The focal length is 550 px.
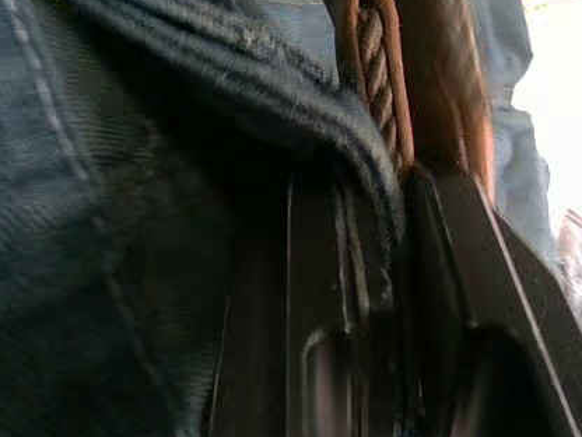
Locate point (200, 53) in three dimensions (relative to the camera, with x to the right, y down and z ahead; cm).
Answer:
(-1.2, -2.2, 7.4)

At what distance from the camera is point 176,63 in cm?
7.6

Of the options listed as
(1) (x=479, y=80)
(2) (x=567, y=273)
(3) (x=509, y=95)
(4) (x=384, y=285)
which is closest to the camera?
(4) (x=384, y=285)

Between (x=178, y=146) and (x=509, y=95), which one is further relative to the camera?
(x=509, y=95)

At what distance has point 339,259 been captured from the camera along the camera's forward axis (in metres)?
0.063

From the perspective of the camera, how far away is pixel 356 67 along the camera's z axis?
82 mm

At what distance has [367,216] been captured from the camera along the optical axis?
0.237 ft

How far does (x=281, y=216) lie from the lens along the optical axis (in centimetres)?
7.1

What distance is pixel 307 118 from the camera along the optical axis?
7.4cm

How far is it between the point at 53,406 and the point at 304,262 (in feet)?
0.119

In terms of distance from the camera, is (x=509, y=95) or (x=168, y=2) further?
(x=509, y=95)

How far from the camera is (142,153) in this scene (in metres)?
0.081

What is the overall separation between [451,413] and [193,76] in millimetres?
55

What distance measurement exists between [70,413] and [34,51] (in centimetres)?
4.7

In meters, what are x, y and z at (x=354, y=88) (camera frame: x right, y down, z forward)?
(0.010, -0.020, 0.081)

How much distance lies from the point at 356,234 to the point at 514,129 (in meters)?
0.292

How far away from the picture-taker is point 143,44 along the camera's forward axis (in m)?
0.077

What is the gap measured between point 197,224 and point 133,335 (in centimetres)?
1.8

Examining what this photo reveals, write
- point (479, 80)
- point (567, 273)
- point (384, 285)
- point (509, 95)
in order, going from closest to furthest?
point (384, 285) → point (479, 80) → point (509, 95) → point (567, 273)

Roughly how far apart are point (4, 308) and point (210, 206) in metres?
0.030

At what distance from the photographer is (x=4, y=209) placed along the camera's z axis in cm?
7.0

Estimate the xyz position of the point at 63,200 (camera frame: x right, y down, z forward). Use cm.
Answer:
(-3.0, -0.2, 7.4)
